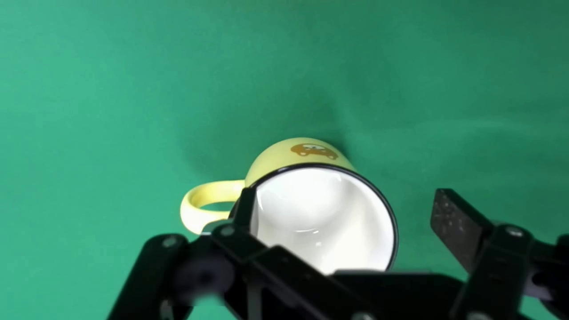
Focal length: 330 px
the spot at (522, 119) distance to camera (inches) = 9.9
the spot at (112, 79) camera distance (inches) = 9.2
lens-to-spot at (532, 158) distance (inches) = 10.3
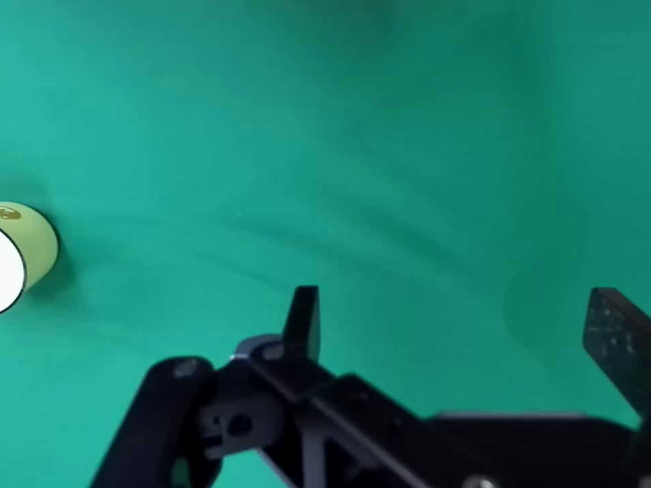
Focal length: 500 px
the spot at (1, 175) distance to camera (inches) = 20.3
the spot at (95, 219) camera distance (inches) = 21.1
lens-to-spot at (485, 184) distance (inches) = 22.2
